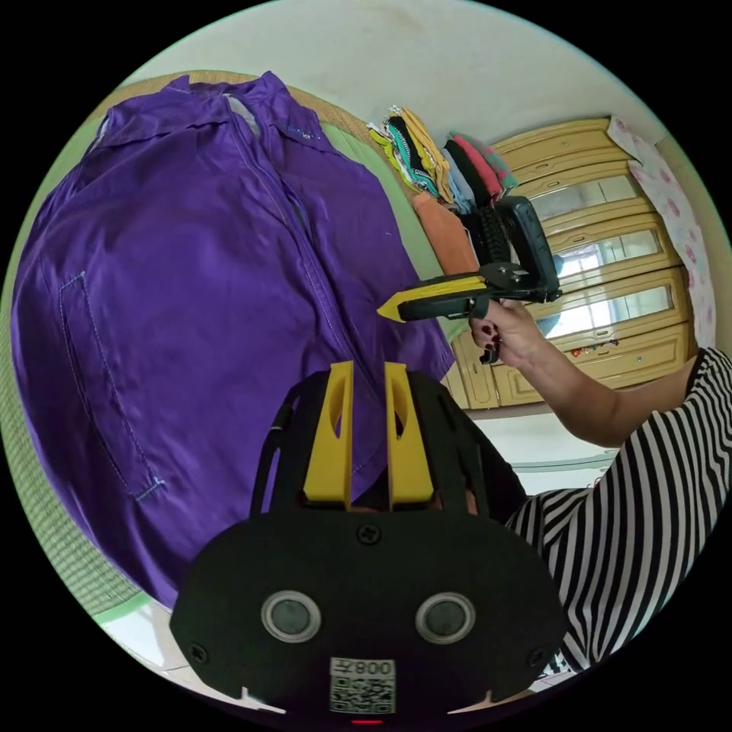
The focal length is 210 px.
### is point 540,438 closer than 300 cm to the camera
Yep

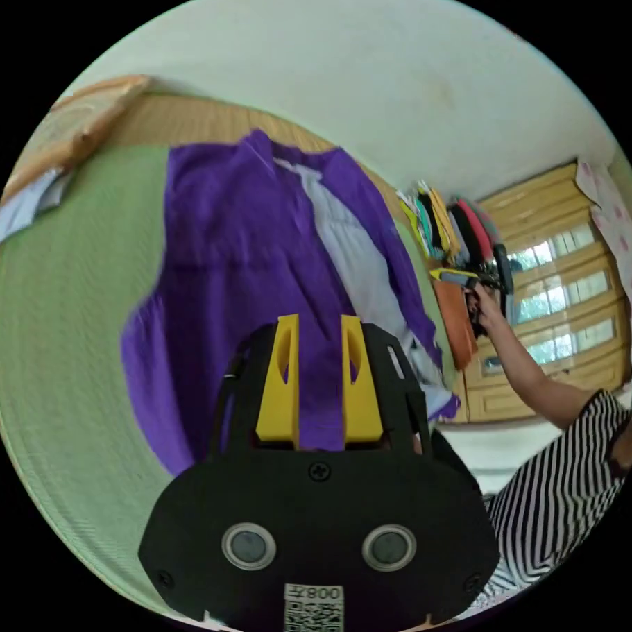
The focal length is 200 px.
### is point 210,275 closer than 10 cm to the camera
Nope

